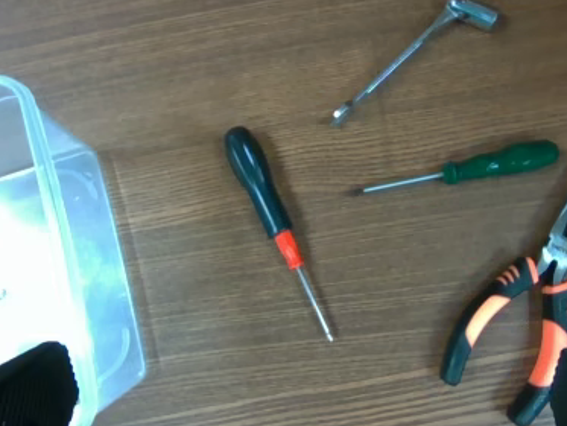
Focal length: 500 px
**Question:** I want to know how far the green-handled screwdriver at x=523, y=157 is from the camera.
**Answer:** Roughly 30.9 centimeters.

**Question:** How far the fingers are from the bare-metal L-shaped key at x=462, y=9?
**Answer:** Roughly 30.6 centimeters.

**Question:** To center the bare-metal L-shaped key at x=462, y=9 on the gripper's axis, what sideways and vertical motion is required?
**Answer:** 10.2 centimeters right, 4.3 centimeters up.

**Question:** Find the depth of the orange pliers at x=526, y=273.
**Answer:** Roughly 29.6 centimeters.

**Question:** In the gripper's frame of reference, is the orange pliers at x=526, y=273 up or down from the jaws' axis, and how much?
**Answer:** 9.8 centimeters down.

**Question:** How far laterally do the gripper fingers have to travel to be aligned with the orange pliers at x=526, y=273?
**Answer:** 12.8 centimeters right.

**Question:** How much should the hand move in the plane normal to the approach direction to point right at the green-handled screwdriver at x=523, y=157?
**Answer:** 13.2 centimeters right, 3.9 centimeters down.

